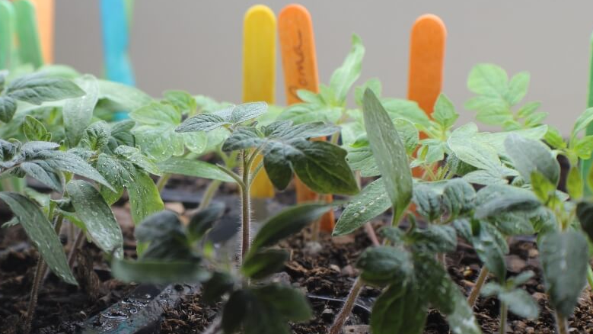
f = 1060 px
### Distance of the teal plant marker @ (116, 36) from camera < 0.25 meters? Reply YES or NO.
NO.

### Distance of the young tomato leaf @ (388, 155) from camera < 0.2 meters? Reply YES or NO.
NO.

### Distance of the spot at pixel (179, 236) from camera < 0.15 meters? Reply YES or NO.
NO.

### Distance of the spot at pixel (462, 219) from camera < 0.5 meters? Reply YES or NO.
YES.

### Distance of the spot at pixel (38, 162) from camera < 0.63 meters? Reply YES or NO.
YES.

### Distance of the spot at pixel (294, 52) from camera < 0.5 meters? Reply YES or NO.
YES.

